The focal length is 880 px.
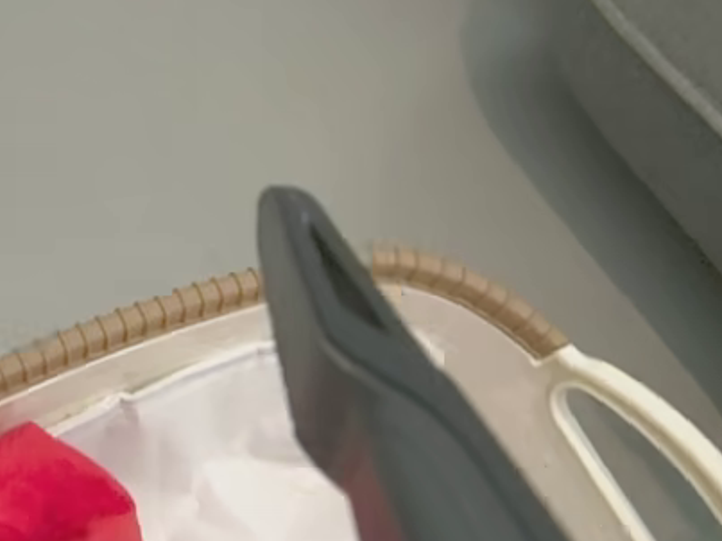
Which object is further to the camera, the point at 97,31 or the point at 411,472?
the point at 97,31

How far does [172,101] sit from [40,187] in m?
0.10

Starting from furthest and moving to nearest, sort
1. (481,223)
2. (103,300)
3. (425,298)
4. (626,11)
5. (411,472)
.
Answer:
(481,223)
(626,11)
(103,300)
(425,298)
(411,472)

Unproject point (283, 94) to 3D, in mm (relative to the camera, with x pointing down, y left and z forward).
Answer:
(-100, 40, 504)

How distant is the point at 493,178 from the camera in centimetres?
53.2

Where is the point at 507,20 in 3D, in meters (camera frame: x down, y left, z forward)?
(-0.159, -0.091, 0.597)

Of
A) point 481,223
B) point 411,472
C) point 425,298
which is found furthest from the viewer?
point 481,223

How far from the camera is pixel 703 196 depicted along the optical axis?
0.48 meters

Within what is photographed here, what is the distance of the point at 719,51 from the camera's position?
425 millimetres

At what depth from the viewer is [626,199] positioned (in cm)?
55.8

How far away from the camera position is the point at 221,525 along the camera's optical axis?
1.086 feet

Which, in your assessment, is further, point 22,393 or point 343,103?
point 343,103

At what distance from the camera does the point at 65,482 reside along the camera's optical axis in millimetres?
235

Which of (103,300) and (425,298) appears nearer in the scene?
(425,298)

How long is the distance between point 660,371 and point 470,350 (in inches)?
9.03

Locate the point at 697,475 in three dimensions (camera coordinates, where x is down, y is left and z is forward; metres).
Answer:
(0.055, -0.087, 0.286)

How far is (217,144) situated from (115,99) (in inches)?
2.38

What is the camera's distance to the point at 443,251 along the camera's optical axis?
1.624ft

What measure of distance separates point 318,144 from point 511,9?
186mm

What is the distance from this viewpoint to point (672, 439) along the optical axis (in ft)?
0.94

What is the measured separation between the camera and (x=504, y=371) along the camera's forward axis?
0.31 m

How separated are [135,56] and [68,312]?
16.3cm

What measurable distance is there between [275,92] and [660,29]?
0.18 metres
